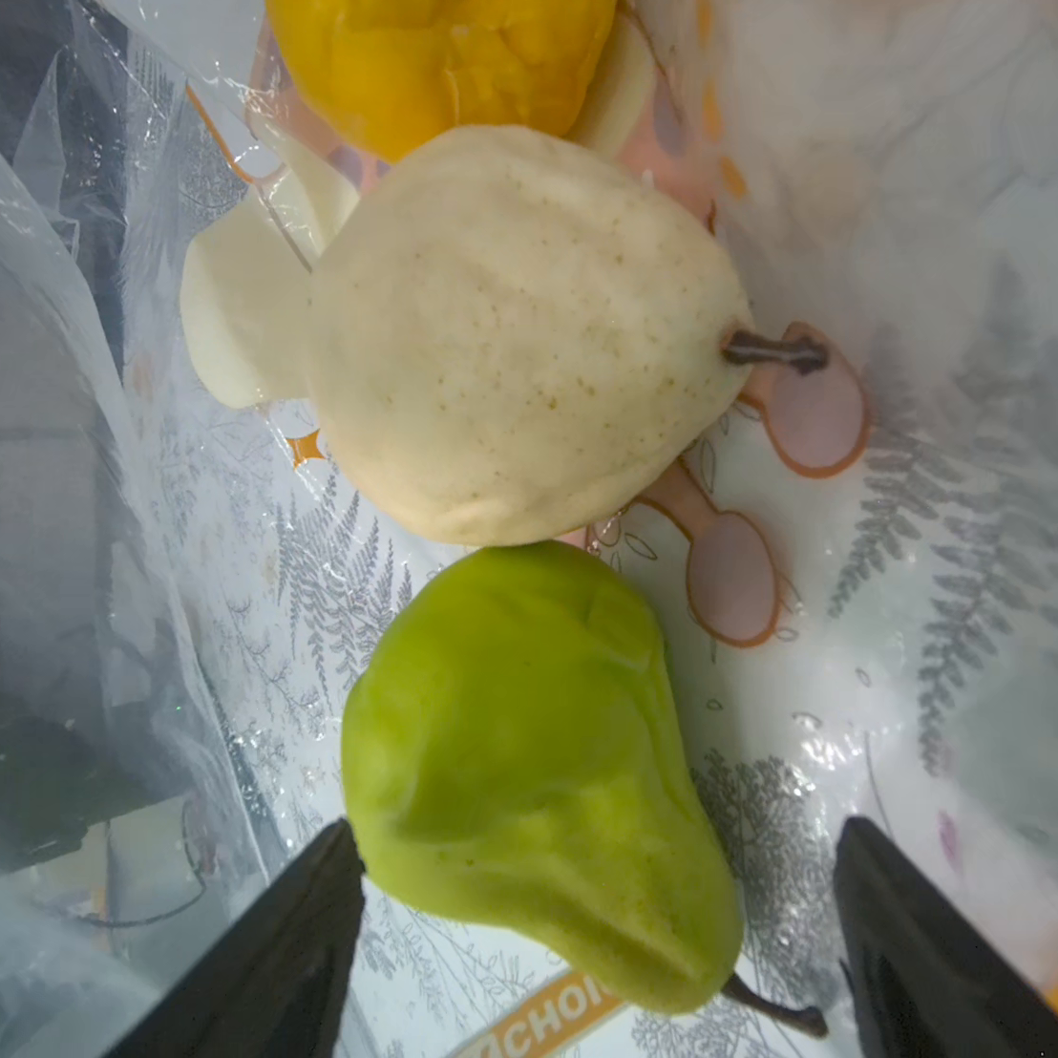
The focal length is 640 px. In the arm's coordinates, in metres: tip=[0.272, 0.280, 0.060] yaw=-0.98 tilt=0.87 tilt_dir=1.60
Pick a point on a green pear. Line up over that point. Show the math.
Green pear: at (527, 776)
Spot straight below the gripper: (768, 749)
Gap right in the image ~ -0.015 m
Gap up in the image ~ 0.006 m, after correcting for the viewing angle (in raw pixels, the point is below the landing spot)
Image right, in the arm's axes = (cos(yaw), sin(yaw)) = (cos(-0.98), sin(-0.98)) = (0.557, -0.830)
Image up, in the arm's axes = (-sin(yaw), cos(yaw)) = (0.830, 0.557)
Move = gap right * image right + gap up * image up = -0.015 * (0.557, -0.830) + 0.006 * (0.830, 0.557) = (-0.003, 0.016) m
New position = tip + move = (0.272, 0.280) + (-0.003, 0.016) = (0.269, 0.296) m
Distance to move = sqrt((-0.003)**2 + 0.016**2) = 0.016 m
Already lined up (within 0.02 m)? 0.016 < 0.02, so yes
